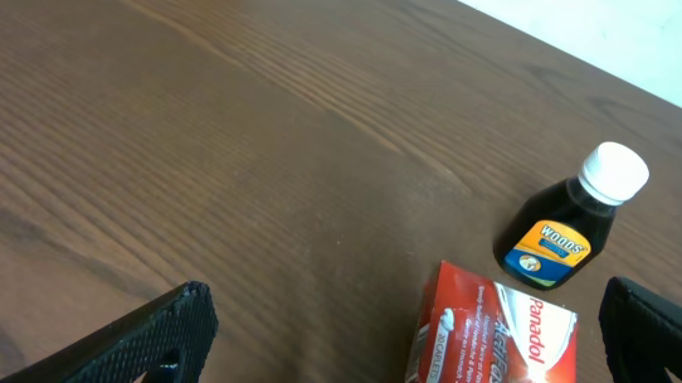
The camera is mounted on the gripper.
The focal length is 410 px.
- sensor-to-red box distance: 213 millimeters
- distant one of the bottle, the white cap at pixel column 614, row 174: The bottle
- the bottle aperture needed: 48 millimeters
